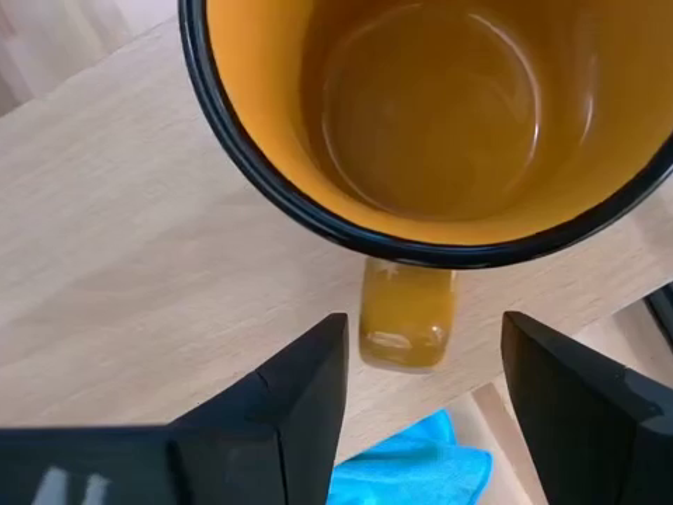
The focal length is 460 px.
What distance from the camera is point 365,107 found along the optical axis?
0.160 meters

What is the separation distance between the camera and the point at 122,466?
38mm

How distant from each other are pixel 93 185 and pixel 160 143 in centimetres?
3.4

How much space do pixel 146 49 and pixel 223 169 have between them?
0.196 feet

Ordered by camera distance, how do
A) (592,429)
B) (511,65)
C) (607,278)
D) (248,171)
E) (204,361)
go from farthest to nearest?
1. (204,361)
2. (607,278)
3. (511,65)
4. (248,171)
5. (592,429)

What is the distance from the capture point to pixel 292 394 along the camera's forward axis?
2.65 inches

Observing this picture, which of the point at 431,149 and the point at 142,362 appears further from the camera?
the point at 142,362

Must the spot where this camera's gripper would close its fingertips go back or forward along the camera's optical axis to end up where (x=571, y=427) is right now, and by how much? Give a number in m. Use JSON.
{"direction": "back", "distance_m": 0.037}

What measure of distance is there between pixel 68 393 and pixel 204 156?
11.6cm

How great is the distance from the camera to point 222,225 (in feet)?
0.645

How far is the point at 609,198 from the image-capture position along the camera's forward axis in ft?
0.290

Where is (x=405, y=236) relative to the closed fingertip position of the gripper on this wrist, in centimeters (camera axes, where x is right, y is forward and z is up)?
(-0.8, -1.5, 2.2)

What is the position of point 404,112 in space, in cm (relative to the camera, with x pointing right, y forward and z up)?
(2.4, 15.9, 4.9)

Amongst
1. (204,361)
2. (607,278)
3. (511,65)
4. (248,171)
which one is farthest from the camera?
(204,361)

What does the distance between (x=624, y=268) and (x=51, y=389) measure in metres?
0.245

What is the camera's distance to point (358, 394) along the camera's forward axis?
19.1 centimetres

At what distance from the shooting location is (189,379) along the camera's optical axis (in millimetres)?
199

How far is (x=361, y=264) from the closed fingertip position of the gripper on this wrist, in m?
0.085

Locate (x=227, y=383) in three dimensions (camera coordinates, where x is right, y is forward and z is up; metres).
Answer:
(-0.045, 0.197, -0.055)

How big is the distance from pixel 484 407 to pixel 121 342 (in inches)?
9.47

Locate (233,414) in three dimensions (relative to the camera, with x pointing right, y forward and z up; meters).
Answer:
(-0.014, 0.063, -0.022)

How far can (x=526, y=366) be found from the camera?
8.6 cm

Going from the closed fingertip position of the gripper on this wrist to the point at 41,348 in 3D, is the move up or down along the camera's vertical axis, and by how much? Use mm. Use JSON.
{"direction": "down", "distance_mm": 22}

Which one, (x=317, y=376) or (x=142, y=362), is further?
(x=142, y=362)

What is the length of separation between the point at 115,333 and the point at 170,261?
0.126ft

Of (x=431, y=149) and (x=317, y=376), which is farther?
(x=431, y=149)

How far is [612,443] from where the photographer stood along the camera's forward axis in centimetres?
5.9
